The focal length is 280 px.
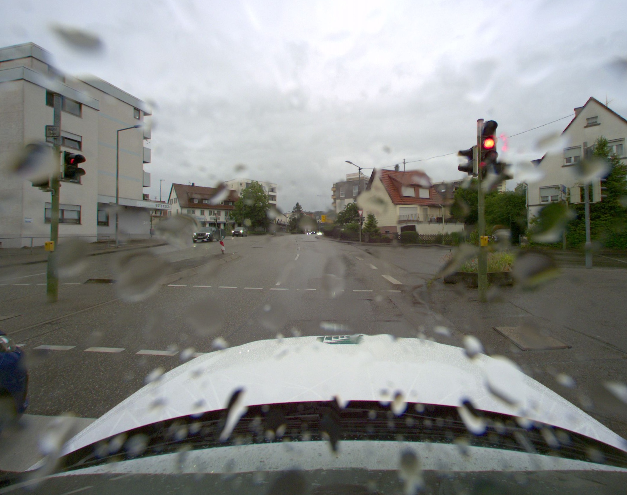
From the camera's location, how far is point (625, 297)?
16.1ft

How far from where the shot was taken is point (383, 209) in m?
33.9

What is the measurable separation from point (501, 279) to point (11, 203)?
30329mm

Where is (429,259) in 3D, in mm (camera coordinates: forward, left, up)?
(13346, -5661, -564)

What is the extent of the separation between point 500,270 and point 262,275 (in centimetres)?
668

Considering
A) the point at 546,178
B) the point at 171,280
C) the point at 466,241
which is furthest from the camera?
the point at 546,178

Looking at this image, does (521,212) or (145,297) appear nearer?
(145,297)

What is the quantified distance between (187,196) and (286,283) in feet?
244

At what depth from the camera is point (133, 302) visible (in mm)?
6303

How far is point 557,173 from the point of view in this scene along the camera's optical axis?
20.5 m

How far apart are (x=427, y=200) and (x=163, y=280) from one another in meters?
32.0

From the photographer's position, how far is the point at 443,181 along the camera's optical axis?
5664 centimetres

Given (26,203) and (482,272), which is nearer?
(482,272)

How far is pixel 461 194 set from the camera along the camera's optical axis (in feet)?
125

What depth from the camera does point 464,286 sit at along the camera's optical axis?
21.7ft

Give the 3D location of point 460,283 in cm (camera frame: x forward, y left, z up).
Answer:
(673, -362, -87)

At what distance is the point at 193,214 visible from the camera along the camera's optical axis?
7346cm

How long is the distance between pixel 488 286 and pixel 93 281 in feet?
33.1

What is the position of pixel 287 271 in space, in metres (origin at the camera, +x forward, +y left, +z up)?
(10.28, 0.88, -0.80)

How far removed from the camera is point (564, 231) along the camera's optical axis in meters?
18.3

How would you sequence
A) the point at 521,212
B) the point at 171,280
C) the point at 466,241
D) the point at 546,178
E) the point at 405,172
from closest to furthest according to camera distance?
1. the point at 466,241
2. the point at 171,280
3. the point at 546,178
4. the point at 521,212
5. the point at 405,172

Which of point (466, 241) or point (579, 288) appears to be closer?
point (579, 288)

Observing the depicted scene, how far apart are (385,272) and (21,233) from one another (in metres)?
25.9
